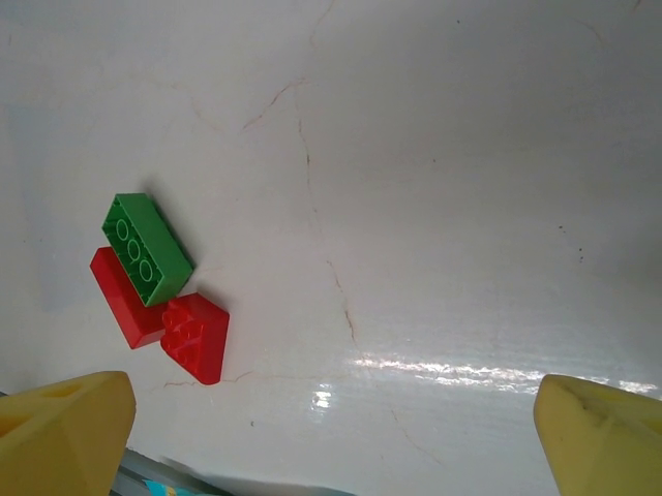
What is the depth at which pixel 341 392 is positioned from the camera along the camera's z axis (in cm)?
19.1

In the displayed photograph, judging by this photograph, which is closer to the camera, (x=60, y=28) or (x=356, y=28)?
(x=356, y=28)

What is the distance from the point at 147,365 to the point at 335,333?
0.176 m

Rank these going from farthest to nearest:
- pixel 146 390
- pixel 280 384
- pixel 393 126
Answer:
1. pixel 146 390
2. pixel 280 384
3. pixel 393 126

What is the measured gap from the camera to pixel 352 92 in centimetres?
16.6

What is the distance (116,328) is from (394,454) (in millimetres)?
237

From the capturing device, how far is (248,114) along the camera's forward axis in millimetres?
201

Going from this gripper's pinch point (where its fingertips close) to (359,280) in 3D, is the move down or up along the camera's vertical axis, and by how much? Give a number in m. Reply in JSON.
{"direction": "up", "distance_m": 0.020}

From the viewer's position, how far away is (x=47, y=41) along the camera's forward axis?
1.034 feet

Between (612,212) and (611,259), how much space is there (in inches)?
0.57

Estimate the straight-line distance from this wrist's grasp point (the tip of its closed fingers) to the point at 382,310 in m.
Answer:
0.081

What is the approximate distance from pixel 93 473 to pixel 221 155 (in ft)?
0.545

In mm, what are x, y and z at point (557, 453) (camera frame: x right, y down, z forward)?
(49, 44, 86)

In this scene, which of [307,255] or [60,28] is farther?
[60,28]

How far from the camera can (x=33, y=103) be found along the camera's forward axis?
0.344 meters

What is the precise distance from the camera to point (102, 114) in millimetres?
281

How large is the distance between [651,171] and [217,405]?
0.792ft

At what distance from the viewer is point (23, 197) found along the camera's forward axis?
1.268 feet

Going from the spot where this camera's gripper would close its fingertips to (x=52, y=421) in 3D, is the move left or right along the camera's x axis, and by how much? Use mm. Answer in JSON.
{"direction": "left", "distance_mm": 49}

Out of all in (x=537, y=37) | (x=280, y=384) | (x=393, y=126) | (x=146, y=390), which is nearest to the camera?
(x=537, y=37)

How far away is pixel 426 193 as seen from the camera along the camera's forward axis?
15.4cm

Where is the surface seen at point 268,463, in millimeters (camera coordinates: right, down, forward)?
(-34, 122, 229)

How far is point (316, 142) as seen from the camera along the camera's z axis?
0.180 m

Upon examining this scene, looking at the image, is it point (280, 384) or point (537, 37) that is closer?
point (537, 37)

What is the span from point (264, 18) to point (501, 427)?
20.1 centimetres

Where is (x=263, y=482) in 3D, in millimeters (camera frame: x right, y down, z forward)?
(-38, 136, 235)

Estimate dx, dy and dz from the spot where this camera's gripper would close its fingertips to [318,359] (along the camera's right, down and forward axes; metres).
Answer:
(-0.007, 0.020, 0.103)
